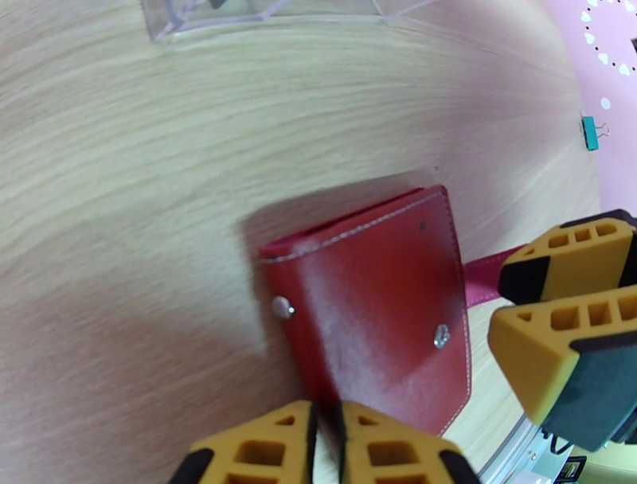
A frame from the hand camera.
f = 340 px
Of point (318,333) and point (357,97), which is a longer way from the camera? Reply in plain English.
Point (357,97) is the more distant one.
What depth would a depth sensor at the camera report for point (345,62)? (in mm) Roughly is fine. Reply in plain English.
Point (345,62) sits about 105 millimetres away.
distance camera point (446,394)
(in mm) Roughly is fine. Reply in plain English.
Approximately 123 millimetres.
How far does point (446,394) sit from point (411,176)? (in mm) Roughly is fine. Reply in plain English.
90 millimetres
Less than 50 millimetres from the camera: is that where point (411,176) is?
No
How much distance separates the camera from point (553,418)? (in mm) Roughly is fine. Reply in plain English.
Somewhere near 73 millimetres.
